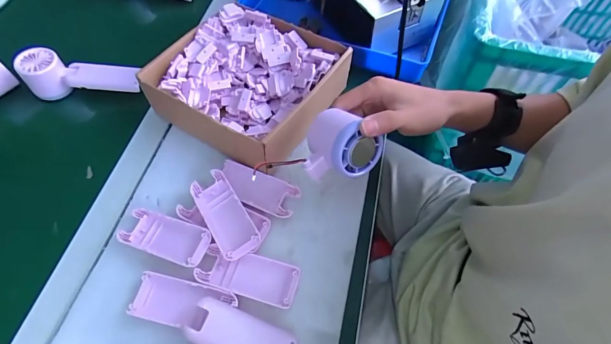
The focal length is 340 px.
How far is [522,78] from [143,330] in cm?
59.2

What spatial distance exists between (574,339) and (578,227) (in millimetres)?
64

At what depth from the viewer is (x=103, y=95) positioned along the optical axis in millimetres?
512

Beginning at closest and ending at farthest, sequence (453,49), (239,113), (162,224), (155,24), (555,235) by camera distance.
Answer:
(555,235)
(162,224)
(239,113)
(453,49)
(155,24)

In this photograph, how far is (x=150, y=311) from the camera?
1.103 feet

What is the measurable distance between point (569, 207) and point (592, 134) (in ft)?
0.219

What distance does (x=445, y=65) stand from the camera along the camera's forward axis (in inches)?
22.70

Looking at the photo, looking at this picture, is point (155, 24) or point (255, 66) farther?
point (155, 24)

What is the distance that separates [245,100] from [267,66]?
0.061 metres

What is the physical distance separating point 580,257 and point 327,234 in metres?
0.237

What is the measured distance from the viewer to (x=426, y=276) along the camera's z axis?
1.454 feet

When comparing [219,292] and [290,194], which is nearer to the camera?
[219,292]

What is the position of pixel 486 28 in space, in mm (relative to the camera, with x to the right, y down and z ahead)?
(247, -196, 465)

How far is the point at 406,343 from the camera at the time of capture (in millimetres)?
432

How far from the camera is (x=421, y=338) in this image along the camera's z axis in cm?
42.0

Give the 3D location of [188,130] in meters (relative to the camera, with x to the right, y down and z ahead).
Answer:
(-0.159, -0.056, 0.459)

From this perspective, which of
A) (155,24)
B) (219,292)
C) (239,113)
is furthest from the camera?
(155,24)

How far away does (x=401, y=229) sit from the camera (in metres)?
0.579

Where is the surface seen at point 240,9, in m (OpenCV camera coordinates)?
(-0.094, -0.233, 0.489)

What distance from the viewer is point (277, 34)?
0.456m

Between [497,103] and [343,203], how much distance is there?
0.201 metres

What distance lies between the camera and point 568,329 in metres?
0.197

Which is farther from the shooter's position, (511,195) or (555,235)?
(511,195)
